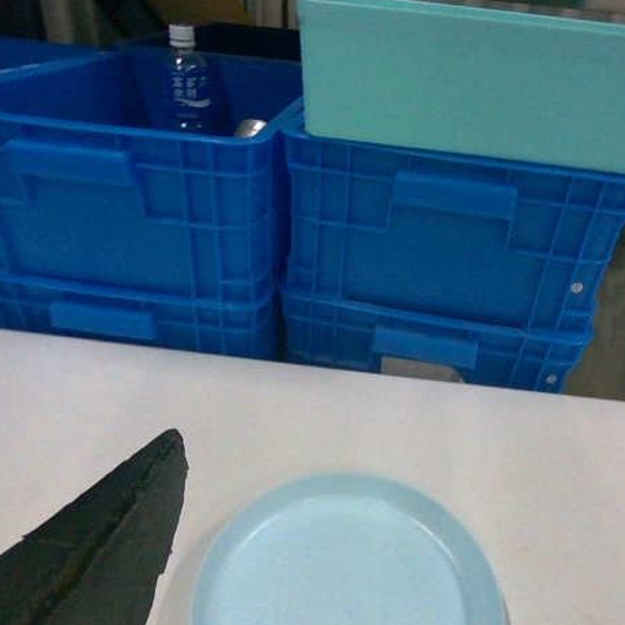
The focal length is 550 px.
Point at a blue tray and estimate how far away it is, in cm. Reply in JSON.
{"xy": [347, 568], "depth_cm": 35.6}
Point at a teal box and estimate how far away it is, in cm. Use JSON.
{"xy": [490, 78], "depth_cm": 41.4}
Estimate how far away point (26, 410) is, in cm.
45.3
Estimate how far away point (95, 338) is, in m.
0.552
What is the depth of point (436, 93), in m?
0.425
